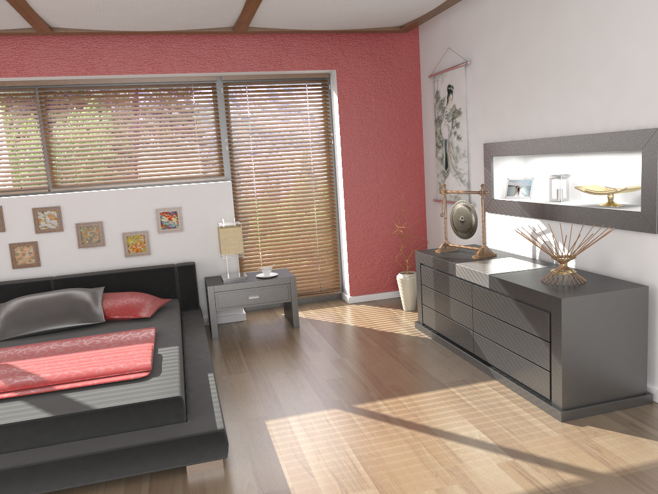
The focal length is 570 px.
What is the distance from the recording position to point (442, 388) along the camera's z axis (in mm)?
3242

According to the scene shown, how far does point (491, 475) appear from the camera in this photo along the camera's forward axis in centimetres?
234

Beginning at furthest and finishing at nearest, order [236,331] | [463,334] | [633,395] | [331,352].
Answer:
[236,331], [331,352], [463,334], [633,395]

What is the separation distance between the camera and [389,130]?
17.0 ft

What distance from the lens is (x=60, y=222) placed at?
14.6ft

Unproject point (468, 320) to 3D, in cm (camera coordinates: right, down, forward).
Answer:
(88, 47, 360)

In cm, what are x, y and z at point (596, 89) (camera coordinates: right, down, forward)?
(145, -85, 310)

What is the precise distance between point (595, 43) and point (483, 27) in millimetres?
1198

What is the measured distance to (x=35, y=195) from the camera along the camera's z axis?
14.8ft

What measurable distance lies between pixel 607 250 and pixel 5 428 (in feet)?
10.1

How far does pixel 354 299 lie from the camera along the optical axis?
17.3 feet

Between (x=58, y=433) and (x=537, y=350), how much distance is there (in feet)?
7.52

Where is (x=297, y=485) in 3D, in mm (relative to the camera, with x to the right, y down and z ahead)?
(-131, 987, 2355)

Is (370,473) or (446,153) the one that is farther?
(446,153)

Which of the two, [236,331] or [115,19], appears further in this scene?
[236,331]

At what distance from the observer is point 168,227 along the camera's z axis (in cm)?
469

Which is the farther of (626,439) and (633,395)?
(633,395)

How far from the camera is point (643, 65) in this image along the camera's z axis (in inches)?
109

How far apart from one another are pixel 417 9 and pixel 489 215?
159cm

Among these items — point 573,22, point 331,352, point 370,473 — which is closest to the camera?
point 370,473

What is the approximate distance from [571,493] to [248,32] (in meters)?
3.85

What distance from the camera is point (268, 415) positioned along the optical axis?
3.03 metres

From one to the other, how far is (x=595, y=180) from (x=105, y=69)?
3.69 meters
